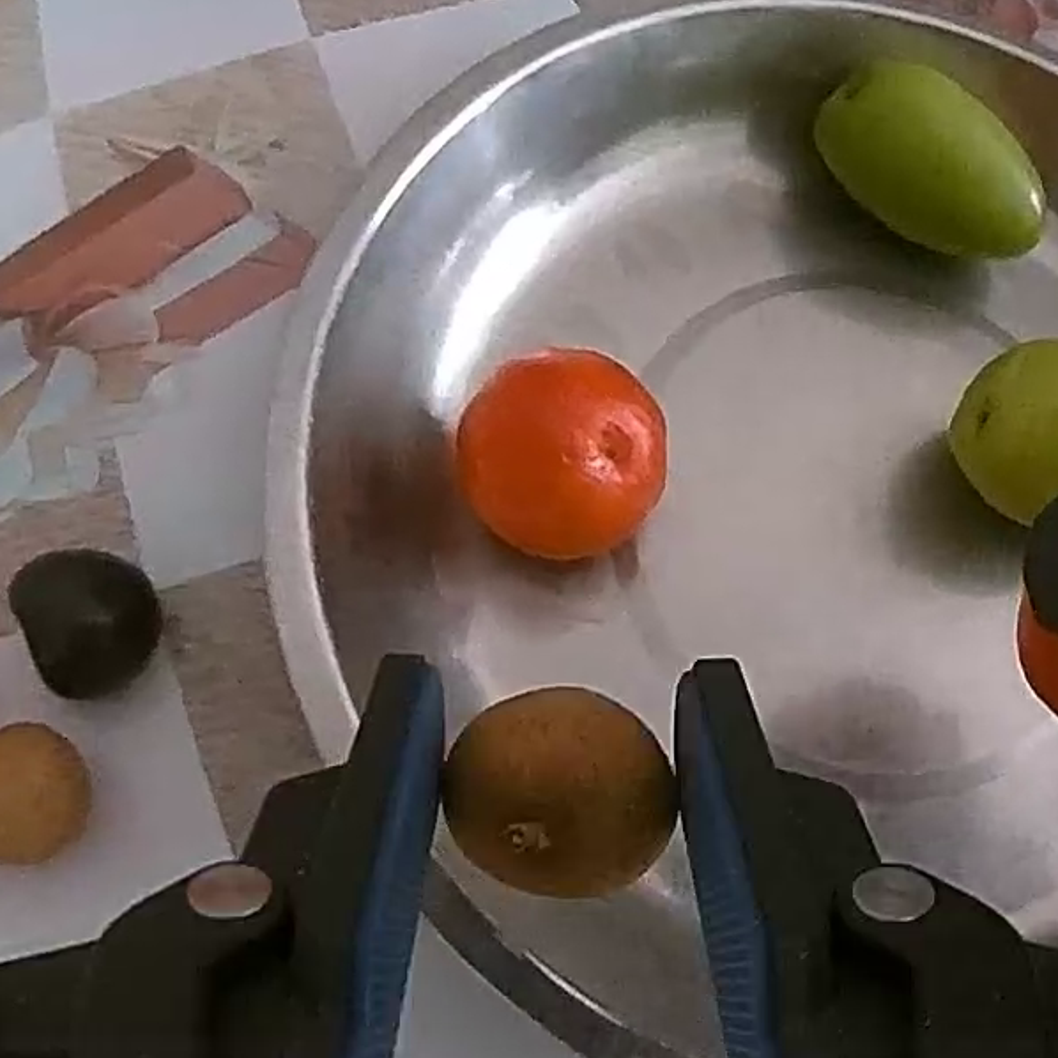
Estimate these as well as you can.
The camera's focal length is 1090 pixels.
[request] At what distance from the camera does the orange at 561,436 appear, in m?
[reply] approximately 0.181 meters
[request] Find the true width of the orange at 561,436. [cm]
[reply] approximately 3.6 centimeters
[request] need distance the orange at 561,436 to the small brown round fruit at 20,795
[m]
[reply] approximately 0.108 meters
